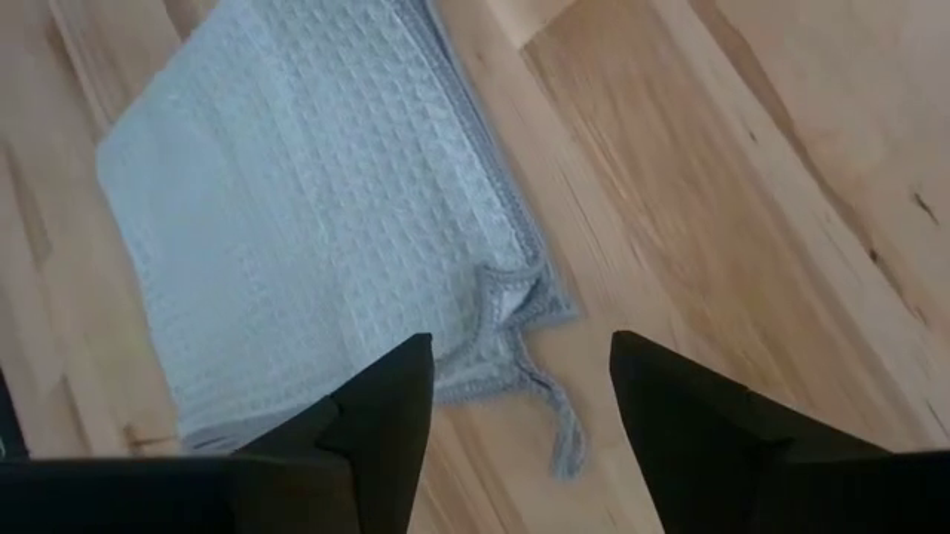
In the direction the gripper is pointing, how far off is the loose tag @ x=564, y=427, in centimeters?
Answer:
1.9 cm
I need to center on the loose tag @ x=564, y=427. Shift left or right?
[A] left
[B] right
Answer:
B
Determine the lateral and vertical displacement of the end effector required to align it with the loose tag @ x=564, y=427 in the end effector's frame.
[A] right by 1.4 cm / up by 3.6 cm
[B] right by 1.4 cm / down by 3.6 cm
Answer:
B
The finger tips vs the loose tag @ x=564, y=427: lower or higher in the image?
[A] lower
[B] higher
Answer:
B
